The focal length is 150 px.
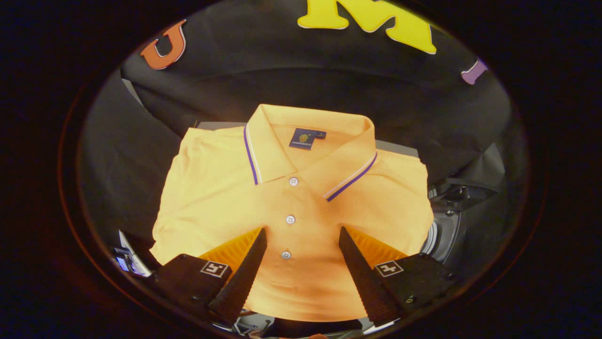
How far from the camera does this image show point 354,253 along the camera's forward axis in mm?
94

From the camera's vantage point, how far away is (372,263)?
2.91 inches

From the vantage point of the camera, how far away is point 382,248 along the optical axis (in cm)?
9.2

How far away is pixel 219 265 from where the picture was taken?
6.3 centimetres

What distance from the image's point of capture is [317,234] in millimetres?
140

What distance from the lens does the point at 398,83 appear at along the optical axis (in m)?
0.269

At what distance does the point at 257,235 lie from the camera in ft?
0.400

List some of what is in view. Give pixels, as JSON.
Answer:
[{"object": "lowest button", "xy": [286, 254]}, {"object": "small dark label", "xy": [303, 138]}, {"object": "yellow polo shirt", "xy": [212, 197]}]
